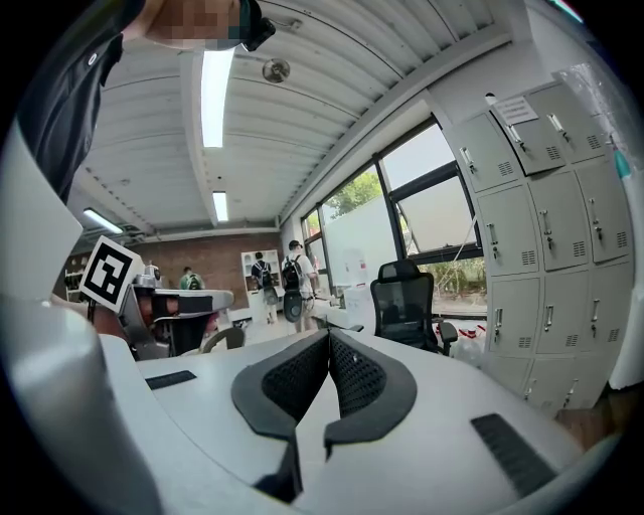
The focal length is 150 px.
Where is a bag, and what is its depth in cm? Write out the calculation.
Pixel: (292, 273)
Endpoints: (291, 260), (294, 289)
Size in the image = sqrt((294 - 291)^2 + (289 - 260)^2) = 29 px
Real size: about 41.1 cm
Distance = focal length * real size / size in the image = 150 * 41.1 / 29 = 212.6 cm
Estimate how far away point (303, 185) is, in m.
2.858
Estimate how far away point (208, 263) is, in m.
3.461
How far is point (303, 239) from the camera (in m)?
3.894
